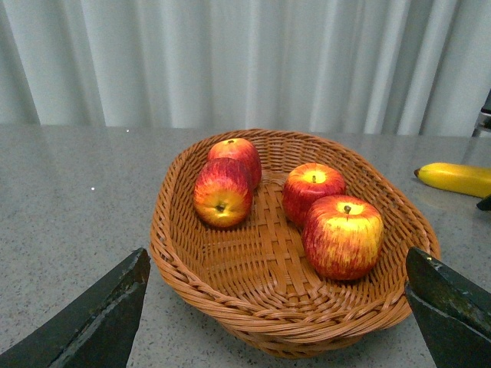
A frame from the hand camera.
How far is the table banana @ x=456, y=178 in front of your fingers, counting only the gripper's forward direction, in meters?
0.308 meters

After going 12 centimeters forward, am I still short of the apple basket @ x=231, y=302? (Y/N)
N

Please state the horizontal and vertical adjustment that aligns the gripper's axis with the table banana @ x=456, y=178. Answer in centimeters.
Right 29.6 centimeters, then down 13.6 centimeters

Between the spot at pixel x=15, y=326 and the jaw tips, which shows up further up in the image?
The jaw tips

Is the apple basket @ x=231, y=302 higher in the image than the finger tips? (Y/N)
N

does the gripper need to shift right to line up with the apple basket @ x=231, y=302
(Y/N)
N

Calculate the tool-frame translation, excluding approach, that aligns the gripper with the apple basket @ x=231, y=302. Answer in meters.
Left 0.017 meters, then down 0.084 meters

